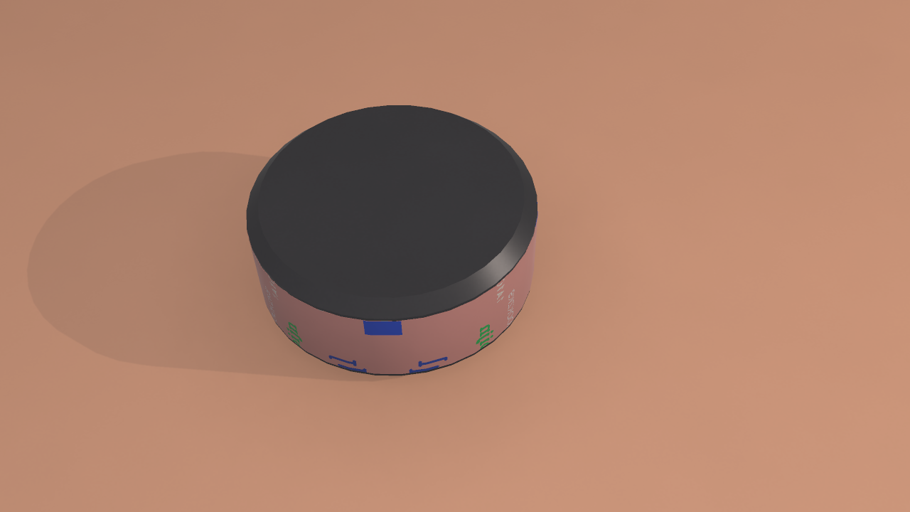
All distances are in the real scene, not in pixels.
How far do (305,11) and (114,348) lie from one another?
0.561 ft

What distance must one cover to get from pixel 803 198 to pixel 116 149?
237mm

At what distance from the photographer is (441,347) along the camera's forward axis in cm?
28.0

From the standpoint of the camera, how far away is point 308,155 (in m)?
0.301

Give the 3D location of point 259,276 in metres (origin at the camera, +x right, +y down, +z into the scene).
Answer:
(-0.056, 0.006, 0.290)

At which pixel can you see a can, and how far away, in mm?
[394, 239], 279 mm

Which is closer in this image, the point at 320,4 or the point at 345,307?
the point at 345,307

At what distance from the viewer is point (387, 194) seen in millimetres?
290

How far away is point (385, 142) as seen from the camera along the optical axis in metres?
0.304

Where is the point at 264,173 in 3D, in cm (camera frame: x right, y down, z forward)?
(-5.6, -2.5, 29.8)

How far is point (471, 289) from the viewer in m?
0.270

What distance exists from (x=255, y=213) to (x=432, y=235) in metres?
0.052

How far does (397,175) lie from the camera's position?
0.295 meters

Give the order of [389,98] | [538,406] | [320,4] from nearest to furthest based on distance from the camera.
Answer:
[538,406]
[389,98]
[320,4]

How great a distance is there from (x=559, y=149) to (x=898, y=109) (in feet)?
0.411

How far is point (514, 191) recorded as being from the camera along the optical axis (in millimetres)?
290

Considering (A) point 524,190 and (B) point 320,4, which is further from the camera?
(B) point 320,4

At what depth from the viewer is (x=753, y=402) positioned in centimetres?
28.4
